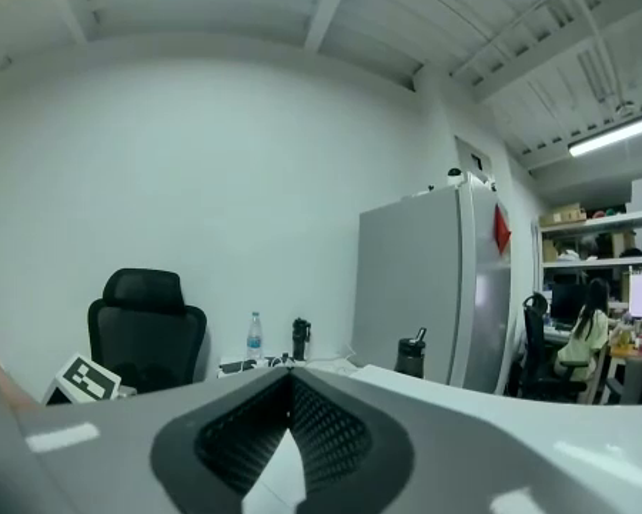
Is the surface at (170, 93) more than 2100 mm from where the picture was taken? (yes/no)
no
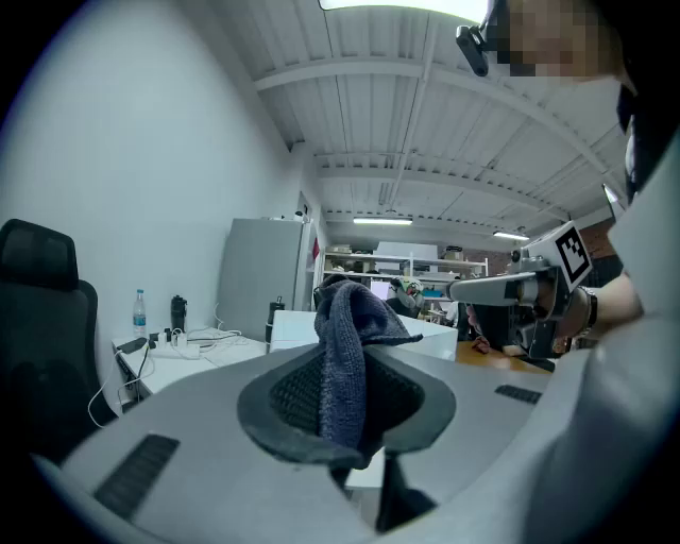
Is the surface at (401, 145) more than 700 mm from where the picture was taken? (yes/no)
yes
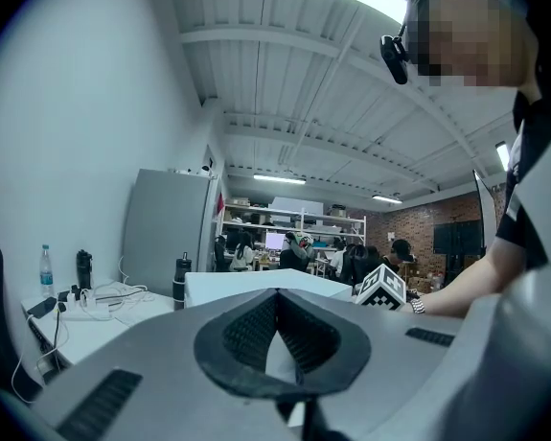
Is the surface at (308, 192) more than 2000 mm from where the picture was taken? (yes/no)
yes
